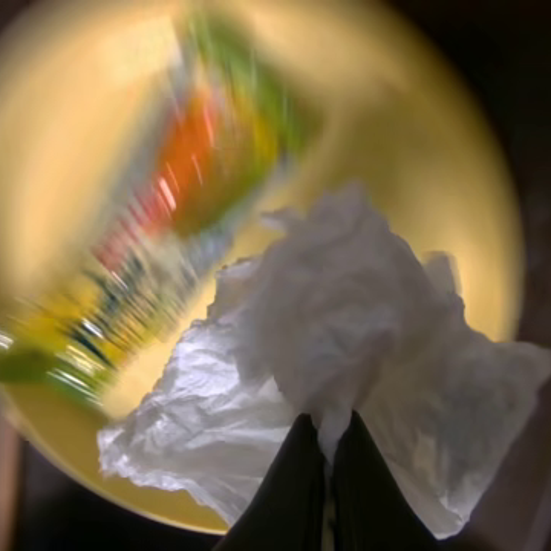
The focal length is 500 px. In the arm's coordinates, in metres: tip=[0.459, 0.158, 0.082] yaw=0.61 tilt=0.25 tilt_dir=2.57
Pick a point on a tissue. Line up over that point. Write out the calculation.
Tissue: at (334, 335)
Where the gripper would land: (343, 321)
Error right in the picture ≈ 0.003 m
Error up in the picture ≈ 0.022 m, after correcting for the viewing angle (in raw pixels, the point is below the landing spot)
Picture right, in the arm's axes = (cos(yaw), sin(yaw)) = (cos(0.61), sin(0.61)) = (0.820, 0.573)
Picture up, in the arm's axes = (-sin(yaw), cos(yaw)) = (-0.573, 0.820)
Move = error right × picture right + error up × picture up = 0.003 × (0.820, 0.573) + 0.022 × (-0.573, 0.820) = (-0.010, 0.020) m
Goal = tip + move = (0.459, 0.158) + (-0.010, 0.020) = (0.449, 0.178) m
Distance to move = √((-0.010)² + 0.020²) = 0.022 m
Lined up before the move (within 0.02 m)? 0.022 ≥ 0.02, so no
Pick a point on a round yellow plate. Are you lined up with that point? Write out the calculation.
Round yellow plate: at (63, 84)
Where the gripper would land: (343, 321)
Error right in the picture ≈ -0.087 m
Error up in the picture ≈ 0.080 m
Picture right, in the arm's axes = (cos(yaw), sin(yaw)) = (cos(0.61), sin(0.61)) = (0.820, 0.573)
Picture up, in the arm's axes = (-sin(yaw), cos(yaw)) = (-0.573, 0.820)
Move = error right × picture right + error up × picture up = -0.087 × (0.820, 0.573) + 0.080 × (-0.573, 0.820) = (-0.117, 0.016) m
Goal = tip + move = (0.459, 0.158) + (-0.117, 0.016) = (0.342, 0.174) m
Distance to move = √((-0.117)² + 0.016²) = 0.118 m
Lined up (within 0.02 m)? 0.118 ≥ 0.02, so no
